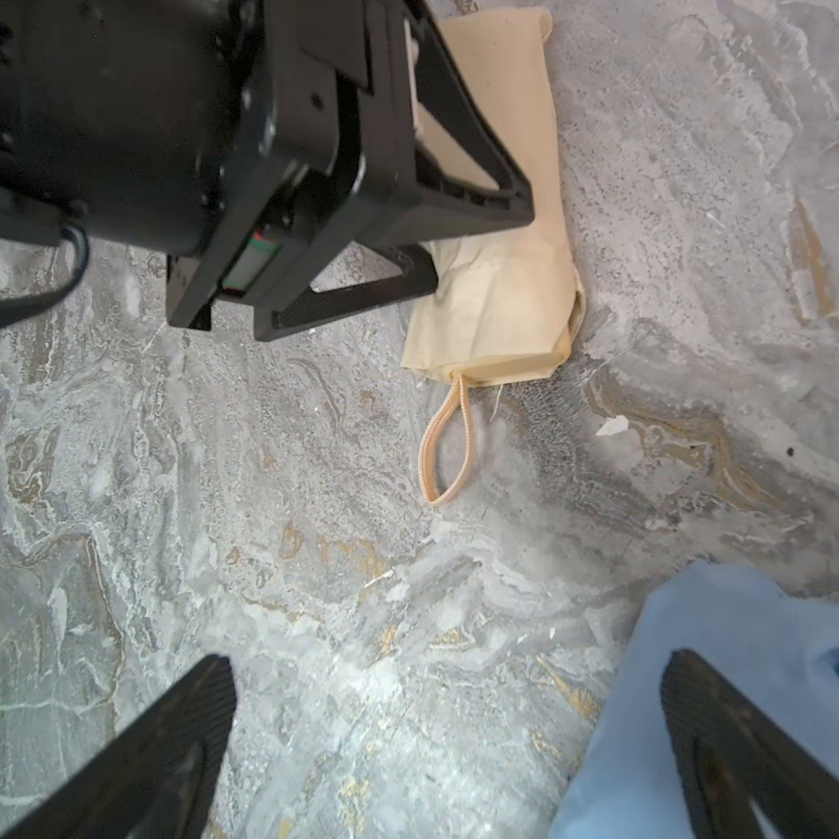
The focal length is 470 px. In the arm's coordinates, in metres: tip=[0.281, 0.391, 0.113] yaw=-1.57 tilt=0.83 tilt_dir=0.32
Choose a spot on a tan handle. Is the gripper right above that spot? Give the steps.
Tan handle: at (458, 400)
Where the gripper would land: (539, 632)
Error right in the picture ≈ -0.032 m
Error up in the picture ≈ 0.091 m
Picture right, in the arm's axes = (cos(yaw), sin(yaw)) = (cos(-1.57), sin(-1.57)) = (0.001, -1.000)
Picture up, in the arm's axes = (-sin(yaw), cos(yaw)) = (1.000, 0.001)
Move = error right × picture right + error up × picture up = -0.032 × (0.001, -1.000) + 0.091 × (1.000, 0.001) = (0.091, 0.032) m
Goal = tip + move = (0.281, 0.391) + (0.091, 0.032) = (0.372, 0.423) m
Distance to move = √(0.091² + 0.032²) = 0.096 m
Lined up (within 0.02 m)? 0.096 ≥ 0.02, so no
